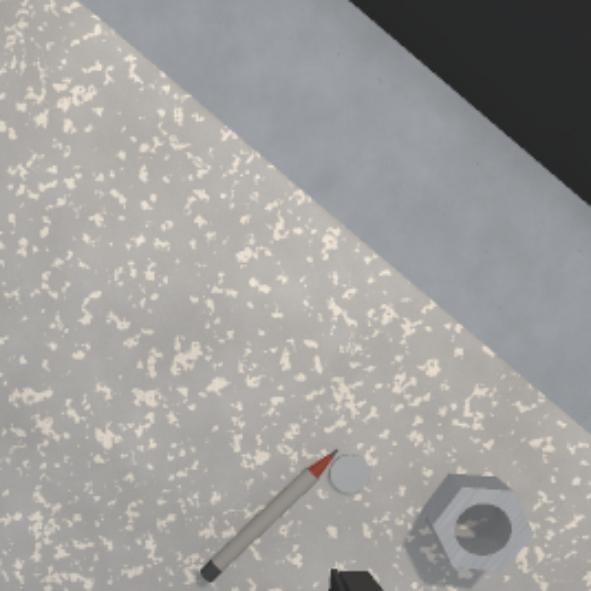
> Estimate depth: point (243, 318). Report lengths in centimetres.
The depth is 32.2 centimetres.
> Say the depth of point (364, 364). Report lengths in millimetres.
Depth: 327 millimetres.
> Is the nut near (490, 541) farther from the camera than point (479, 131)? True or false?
false
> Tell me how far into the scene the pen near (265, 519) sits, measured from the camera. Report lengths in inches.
12.5 inches, roughly.
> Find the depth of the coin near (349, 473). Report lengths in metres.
0.327 metres or so.
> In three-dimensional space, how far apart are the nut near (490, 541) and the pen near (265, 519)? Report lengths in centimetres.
approx 10.5 centimetres
